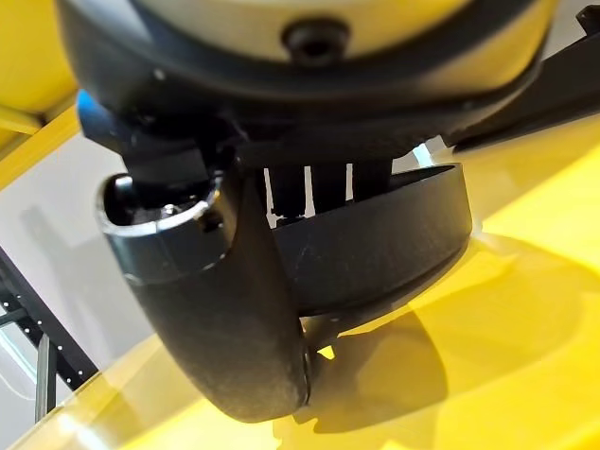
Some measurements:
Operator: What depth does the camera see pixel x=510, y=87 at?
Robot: Approximately 6.2 cm.
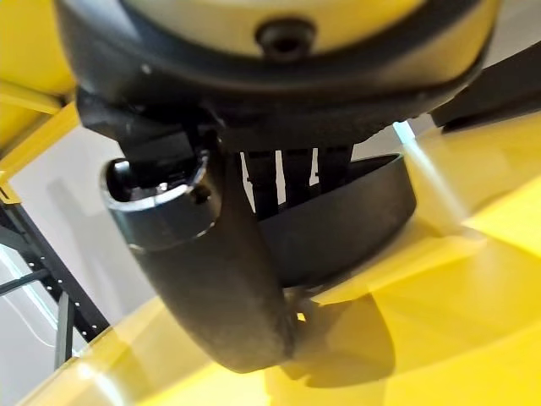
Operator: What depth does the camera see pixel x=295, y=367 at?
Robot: Approximately 8.9 cm.
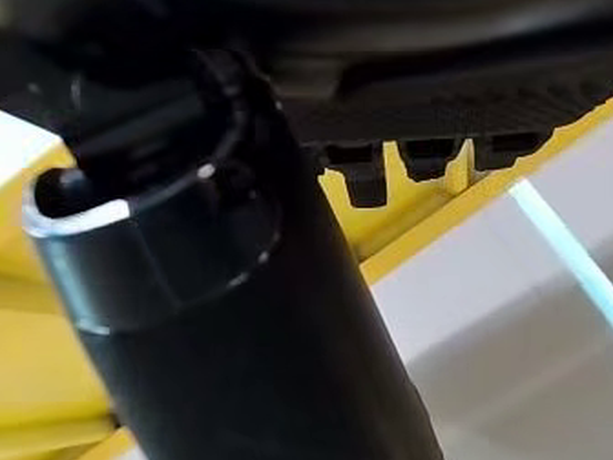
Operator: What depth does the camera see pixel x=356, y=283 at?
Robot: Approximately 7.8 cm.
